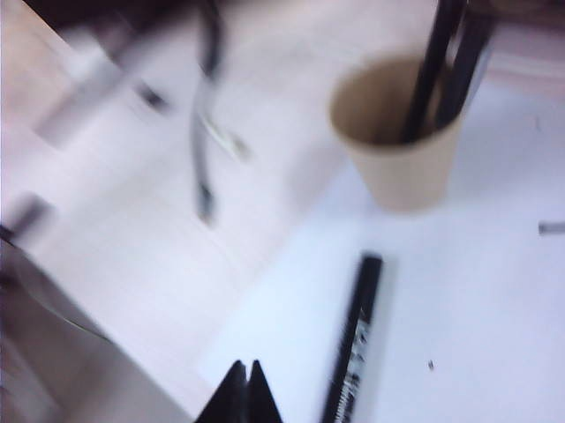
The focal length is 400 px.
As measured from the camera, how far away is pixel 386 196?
261mm

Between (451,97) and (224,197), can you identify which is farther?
(224,197)

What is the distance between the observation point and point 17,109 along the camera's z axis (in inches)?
21.90

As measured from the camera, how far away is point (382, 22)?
0.393 metres

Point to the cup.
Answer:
[402,150]

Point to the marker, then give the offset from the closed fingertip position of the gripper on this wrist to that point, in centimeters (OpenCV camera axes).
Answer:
[355, 345], offset (5.1, 4.6, 15.2)

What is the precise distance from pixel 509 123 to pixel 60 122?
491mm

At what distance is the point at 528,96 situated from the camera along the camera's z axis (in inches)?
11.72

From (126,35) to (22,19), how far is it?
179 mm

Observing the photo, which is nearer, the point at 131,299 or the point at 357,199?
the point at 357,199

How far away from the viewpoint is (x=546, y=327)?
0.223 m

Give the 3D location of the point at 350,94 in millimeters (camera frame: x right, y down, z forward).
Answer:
(39, -72, 249)

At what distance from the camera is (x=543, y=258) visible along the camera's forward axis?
24.1cm

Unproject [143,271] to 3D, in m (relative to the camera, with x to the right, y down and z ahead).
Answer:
(-0.121, 0.052, 0.337)

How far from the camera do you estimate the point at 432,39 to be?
0.686 ft

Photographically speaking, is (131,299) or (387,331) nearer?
(387,331)

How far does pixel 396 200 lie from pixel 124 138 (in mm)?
314

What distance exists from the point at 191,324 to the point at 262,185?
0.410 ft

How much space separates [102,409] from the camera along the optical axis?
44.31 inches
